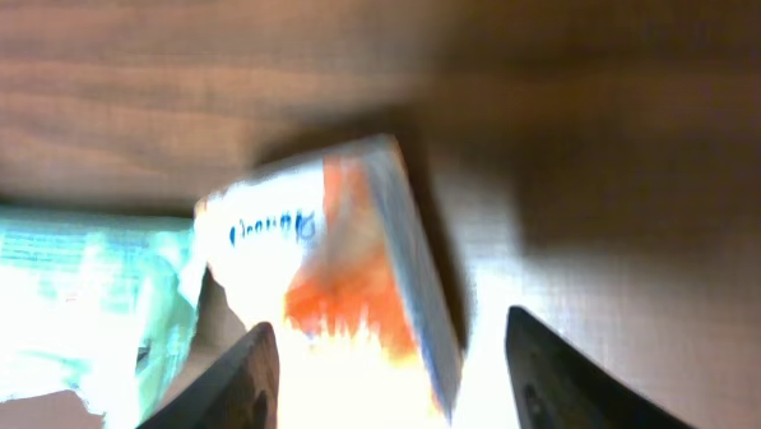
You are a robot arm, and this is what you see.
Q: Tell me which way, left or right, the TCP should go for the orange packet at (311, 236).
A: left
Q: How much more must the gripper move forward for its fingers to be level with the orange packet at (311, 236)? Give it in mm. Roughly is fine.
A: 11 mm
